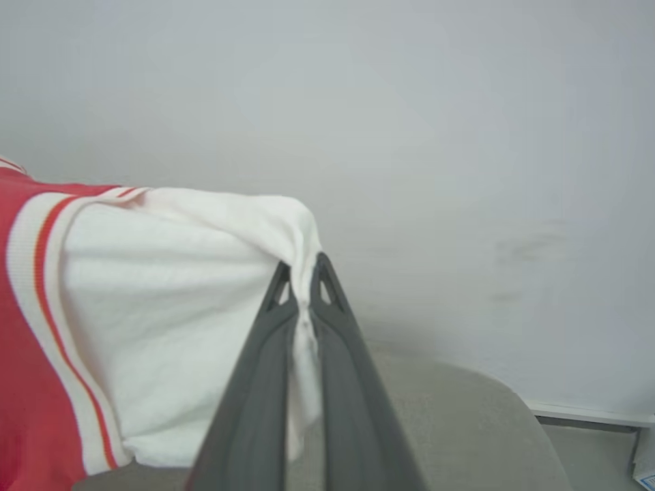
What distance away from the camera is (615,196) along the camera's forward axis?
0.427m

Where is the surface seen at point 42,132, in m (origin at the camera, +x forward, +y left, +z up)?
(0.375, 0.352, 0.140)

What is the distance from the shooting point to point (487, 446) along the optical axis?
36.3 centimetres

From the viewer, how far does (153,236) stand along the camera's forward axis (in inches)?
4.61

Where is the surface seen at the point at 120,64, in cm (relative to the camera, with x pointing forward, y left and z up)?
(33.4, 22.2, 19.5)

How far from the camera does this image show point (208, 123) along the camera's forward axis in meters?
0.372

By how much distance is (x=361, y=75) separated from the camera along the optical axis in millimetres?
345

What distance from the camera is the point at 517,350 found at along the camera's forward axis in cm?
60.9

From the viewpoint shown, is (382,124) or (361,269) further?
(361,269)

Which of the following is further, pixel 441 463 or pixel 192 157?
pixel 192 157

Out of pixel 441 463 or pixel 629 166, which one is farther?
pixel 629 166

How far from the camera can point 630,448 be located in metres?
0.749

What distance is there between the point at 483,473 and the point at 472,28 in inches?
17.19

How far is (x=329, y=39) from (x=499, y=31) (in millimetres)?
162

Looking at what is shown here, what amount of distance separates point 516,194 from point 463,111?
133 mm

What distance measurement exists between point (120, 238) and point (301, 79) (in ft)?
0.956

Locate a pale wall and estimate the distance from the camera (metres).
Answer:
(480,136), 0.383 metres

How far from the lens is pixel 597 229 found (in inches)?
17.97
